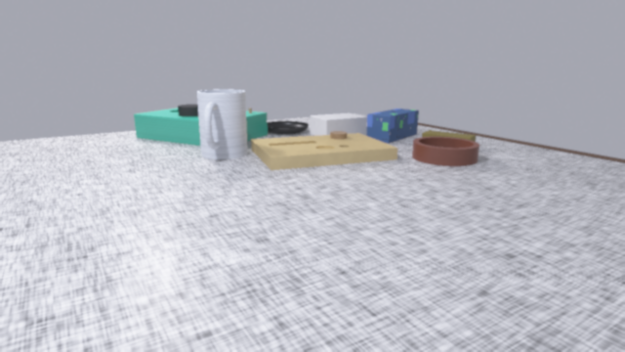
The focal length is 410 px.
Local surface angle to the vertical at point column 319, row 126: 0°
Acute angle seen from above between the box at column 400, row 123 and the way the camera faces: 38°
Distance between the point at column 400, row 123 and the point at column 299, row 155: 26 centimeters
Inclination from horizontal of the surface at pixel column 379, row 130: 90°
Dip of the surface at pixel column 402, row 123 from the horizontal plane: 90°
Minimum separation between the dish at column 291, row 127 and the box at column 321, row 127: 1 centimeter
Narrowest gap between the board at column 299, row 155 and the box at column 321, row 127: 4 centimeters
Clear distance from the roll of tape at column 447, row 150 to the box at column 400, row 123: 8 centimeters
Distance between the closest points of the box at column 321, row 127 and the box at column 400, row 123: 2 centimeters
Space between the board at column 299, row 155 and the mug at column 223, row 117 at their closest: 1 centimeter
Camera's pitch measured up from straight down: 74°
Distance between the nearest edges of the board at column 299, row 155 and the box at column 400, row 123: 3 centimeters
